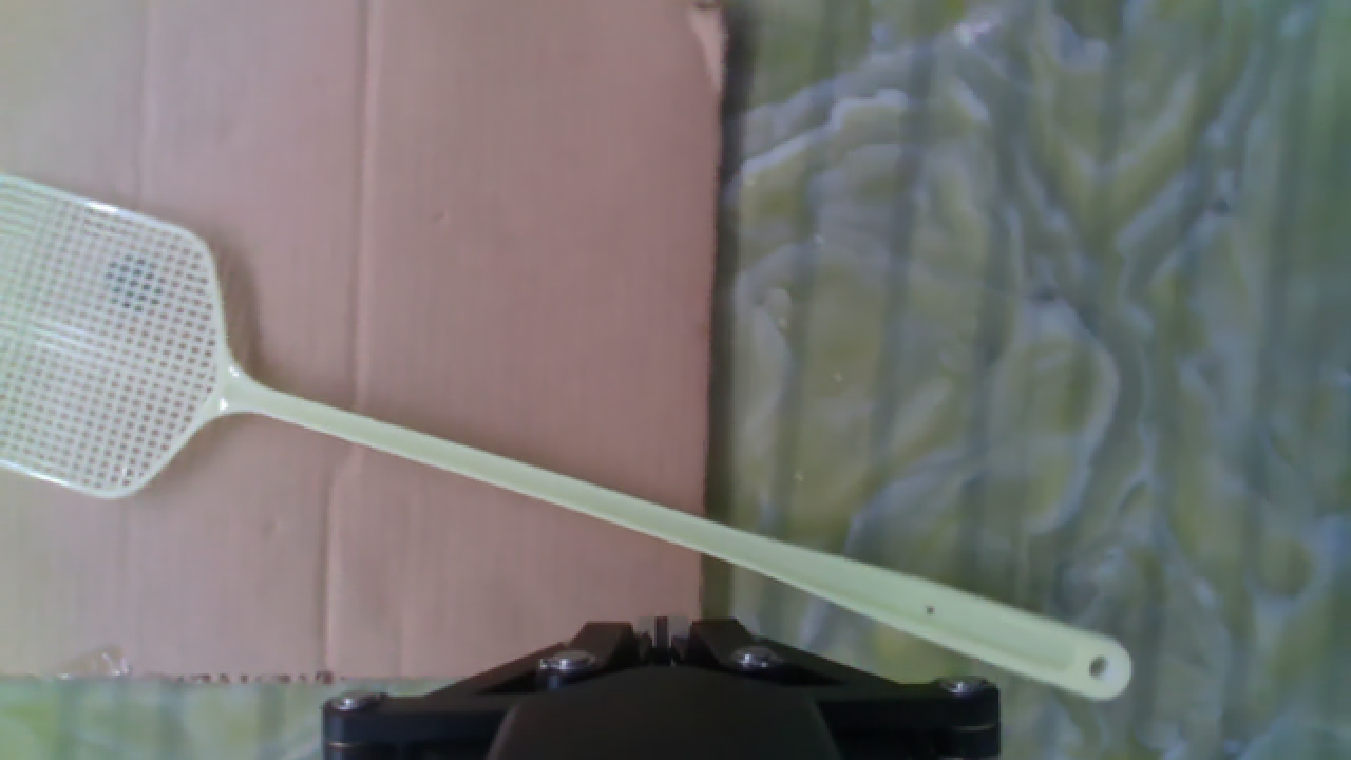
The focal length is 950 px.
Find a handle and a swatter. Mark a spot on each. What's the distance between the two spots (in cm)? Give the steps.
Handle: at (1062, 655), depth ≈ 38.8 cm
Swatter: at (119, 368), depth ≈ 38.0 cm
Gap in the image plane ≈ 39.5 cm
Depth gap = 38.8 − 38.0 = 0.8 cm
Distance = √(gap in the image plane² + depth gap²) = √(39.5² + 0.8²) = 39.5 cm
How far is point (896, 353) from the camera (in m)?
0.40
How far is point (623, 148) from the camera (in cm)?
38.5
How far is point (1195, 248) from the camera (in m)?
0.40
